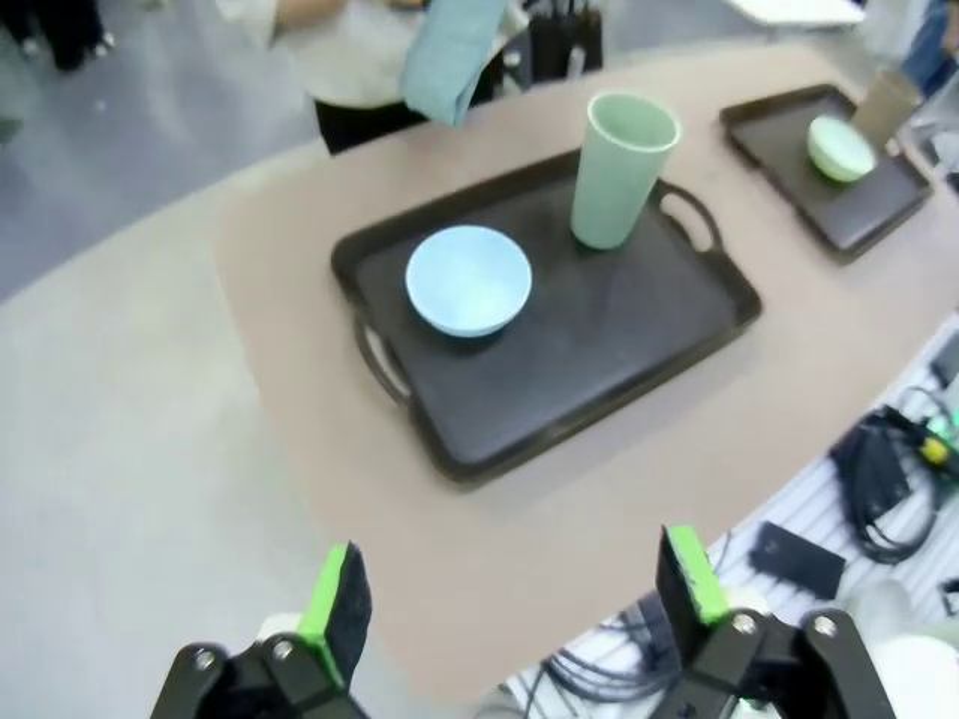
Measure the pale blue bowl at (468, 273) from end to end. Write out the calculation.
True size ≈ 11.4 cm
Endpoints: (427, 239), (509, 321)
Size in pixels = √((509 − 427)² + (321 − 239)²) = 116 px
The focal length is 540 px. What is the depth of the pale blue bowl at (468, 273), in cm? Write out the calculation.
Distance = focal length × true size ÷ size in pixels = 540 × 11.4 ÷ 116 = 53.1 cm
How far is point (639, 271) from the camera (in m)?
0.574
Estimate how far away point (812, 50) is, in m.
0.897
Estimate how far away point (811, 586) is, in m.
0.578
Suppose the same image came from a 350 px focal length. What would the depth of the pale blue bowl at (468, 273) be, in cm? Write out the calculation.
Distance = focal length × true size ÷ size in pixels = 350 × 11.4 ÷ 116 = 34.4 cm
